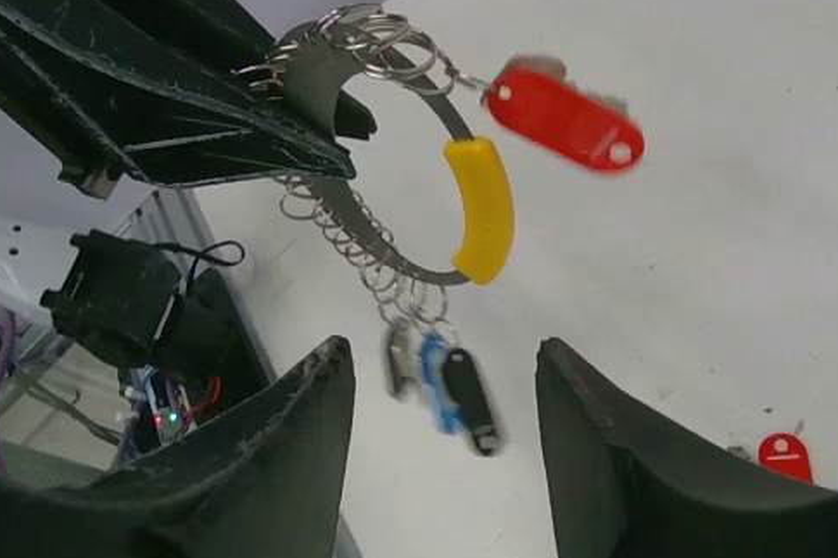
> A robot reported the red tag at [781, 455] as the more distant object compared with the red-tagged key at [536, 106]. Was that report accurate?
A) yes B) no
A)
> If the image were displayed upside down on a monitor, which of the red-tagged key at [536, 106] or the red tag at [781, 455] would a viewer see further up the screen?
A) the red-tagged key B) the red tag
B)
> Suppose someone insists the red tag at [781, 455] is not farther from the camera than the red-tagged key at [536, 106]. Are they right or wrong?
A) wrong B) right
A)
> Pushing the red tag at [781, 455] over toward the red-tagged key at [536, 106]: right or left, camera view?
A) left B) right
A)
> After rotating the image 360 degrees, does the red tag at [781, 455] appear to the left of the red-tagged key at [536, 106]?
A) yes B) no
B)
